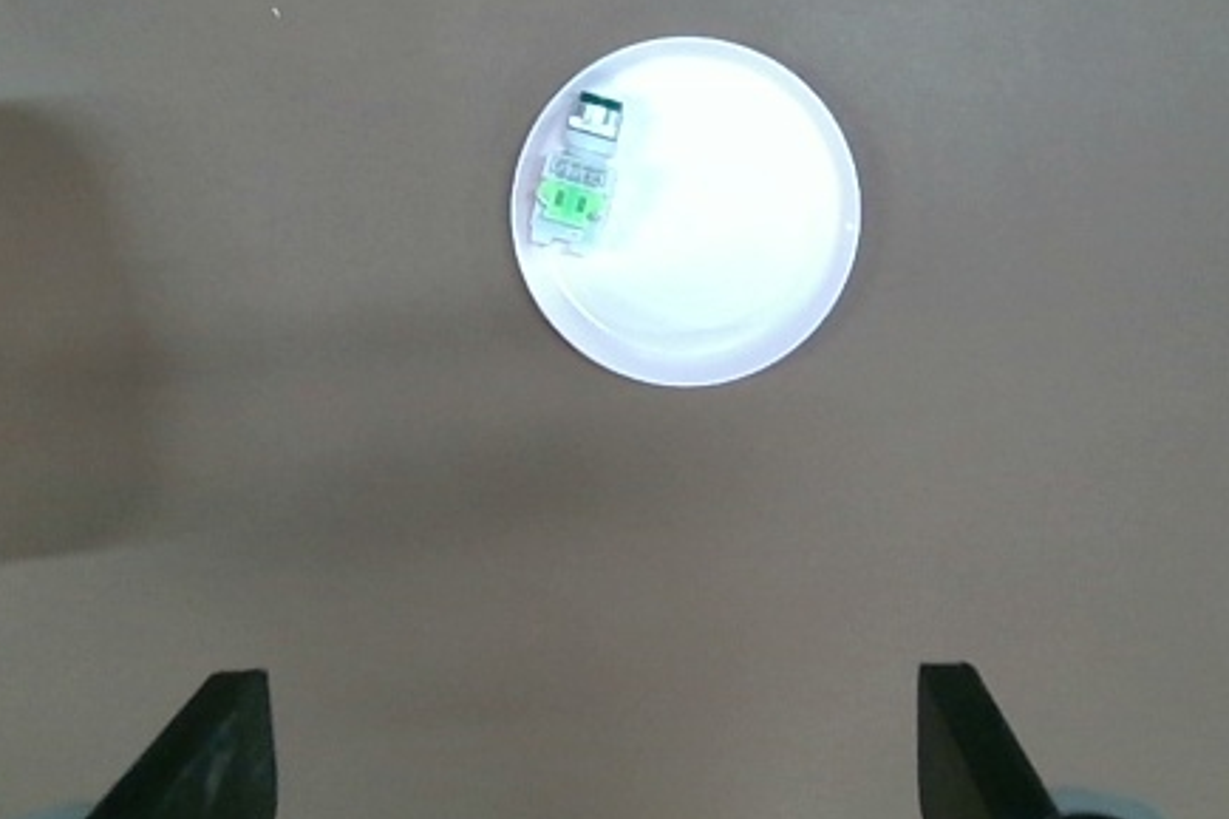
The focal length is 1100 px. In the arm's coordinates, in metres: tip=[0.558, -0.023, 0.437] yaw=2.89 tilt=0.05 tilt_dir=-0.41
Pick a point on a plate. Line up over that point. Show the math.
Plate: pixel (715, 267)
Where the gripper would land: (678, 309)
Error right in the picture ≈ 0.021 m
Error up in the picture ≈ 0.024 m
Picture right, in the arm's axes = (cos(yaw), sin(yaw)) = (cos(2.89), sin(2.89)) = (-0.969, 0.249)
Picture up, in the arm's axes = (-sin(yaw), cos(yaw)) = (-0.249, -0.969)
Move = error right × picture right + error up × picture up = 0.021 × (-0.969, 0.249) + 0.024 × (-0.249, -0.969) = (-0.026, -0.018) m
Target = tip + move = (0.558, -0.023) + (-0.026, -0.018) = (0.532, -0.041) m
Distance to move = √((-0.026)² + (-0.018)²) = 0.032 m
Already lined up (within 0.02 m)? 0.032 ≥ 0.02, so no
